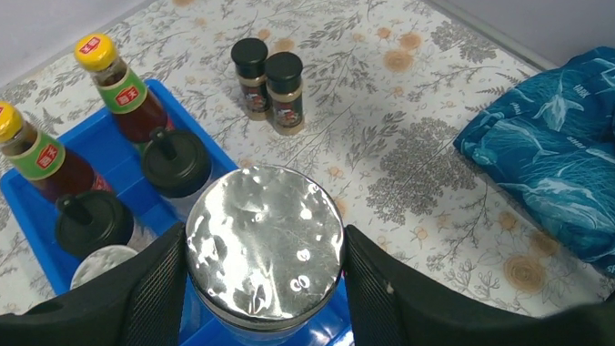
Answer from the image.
Estimate the silver-lidded jar near (x=265, y=231)'s real width, not how big it looks in the image. I need it in cm. Return JSON.
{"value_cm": 5.7}
Tell me how far into the scene the silver-lidded jar near (x=265, y=231) sits, measured from the camera. I need it in cm. Return JSON.
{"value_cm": 13.5}
Checking: how far is the black cap near (x=96, y=220) from my camera right now in cm? Return JSON.
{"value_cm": 33.2}
